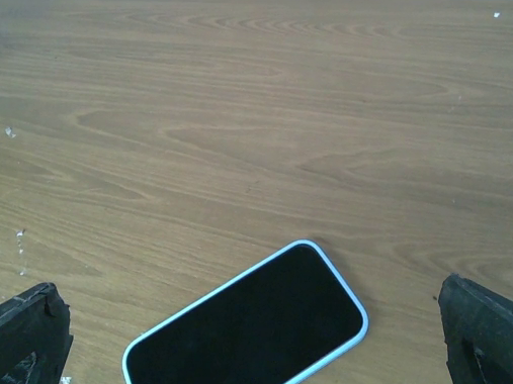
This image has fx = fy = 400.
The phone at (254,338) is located 0.167 metres from the end effector's fingertips.
